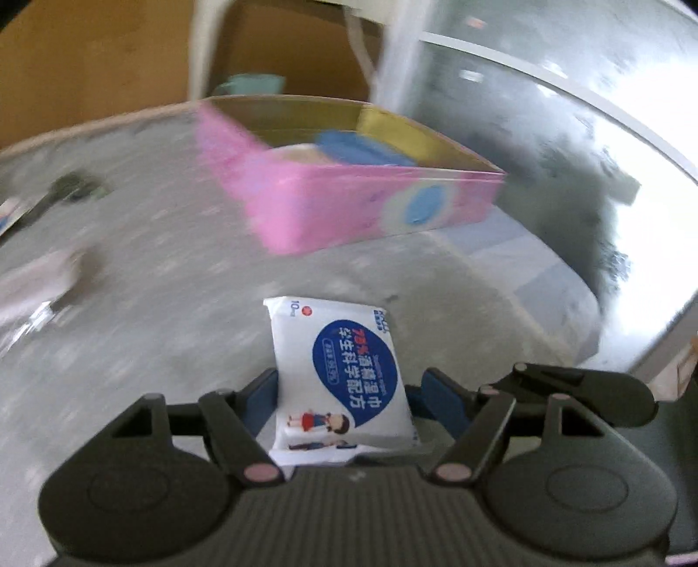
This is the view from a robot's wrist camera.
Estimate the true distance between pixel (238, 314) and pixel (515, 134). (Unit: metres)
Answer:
approx 0.527 metres
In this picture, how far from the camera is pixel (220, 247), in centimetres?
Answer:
The depth is 22.4 centimetres.
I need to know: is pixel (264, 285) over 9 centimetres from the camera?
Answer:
yes
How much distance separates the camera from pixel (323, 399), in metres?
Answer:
The camera is 0.143 metres from pixel (323, 399).
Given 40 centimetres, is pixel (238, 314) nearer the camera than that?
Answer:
yes
